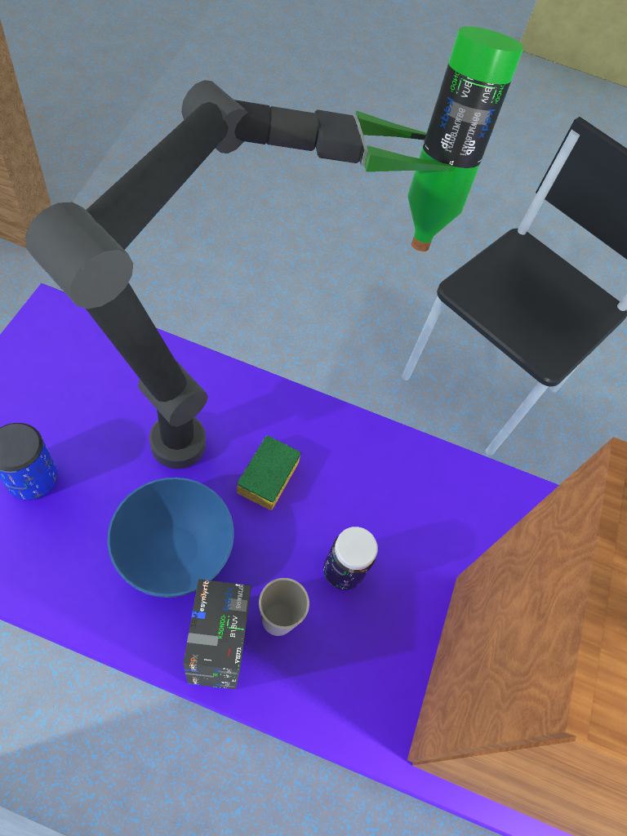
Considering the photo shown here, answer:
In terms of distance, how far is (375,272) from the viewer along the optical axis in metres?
2.530

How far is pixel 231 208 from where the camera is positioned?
102.15 inches

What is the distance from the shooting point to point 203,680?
0.849m

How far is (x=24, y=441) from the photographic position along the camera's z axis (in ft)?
2.990

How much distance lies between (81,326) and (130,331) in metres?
0.493

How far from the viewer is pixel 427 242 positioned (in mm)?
1065

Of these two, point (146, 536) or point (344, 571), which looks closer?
point (344, 571)

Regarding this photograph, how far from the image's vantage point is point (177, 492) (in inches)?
38.58

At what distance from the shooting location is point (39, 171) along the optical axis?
2.219m

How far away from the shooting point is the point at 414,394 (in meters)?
2.277

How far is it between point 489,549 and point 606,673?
1.251 ft

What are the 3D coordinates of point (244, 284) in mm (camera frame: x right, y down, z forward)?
(-250, -484, 2417)

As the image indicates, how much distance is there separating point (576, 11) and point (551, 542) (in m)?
3.394

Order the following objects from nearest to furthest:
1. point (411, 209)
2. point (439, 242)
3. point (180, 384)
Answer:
point (180, 384) → point (411, 209) → point (439, 242)

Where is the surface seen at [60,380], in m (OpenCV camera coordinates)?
(-0.414, -0.062, 1.089)

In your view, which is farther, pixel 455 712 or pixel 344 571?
pixel 344 571

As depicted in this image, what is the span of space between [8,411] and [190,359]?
29.9cm
